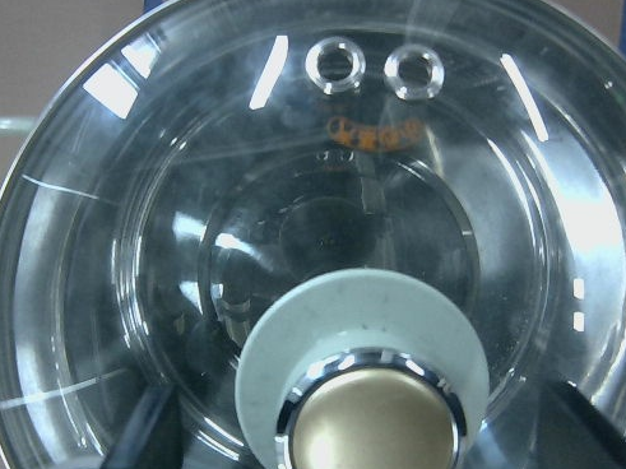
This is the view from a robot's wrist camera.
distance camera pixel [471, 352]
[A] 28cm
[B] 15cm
B
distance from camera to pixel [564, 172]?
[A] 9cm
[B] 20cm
B
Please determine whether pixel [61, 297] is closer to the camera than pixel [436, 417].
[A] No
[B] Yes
A
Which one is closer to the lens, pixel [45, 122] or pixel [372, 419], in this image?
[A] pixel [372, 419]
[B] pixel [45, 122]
A
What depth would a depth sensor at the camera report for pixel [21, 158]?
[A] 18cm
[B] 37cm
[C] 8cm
A
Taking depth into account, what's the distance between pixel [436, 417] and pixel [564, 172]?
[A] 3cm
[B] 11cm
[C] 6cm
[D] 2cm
B
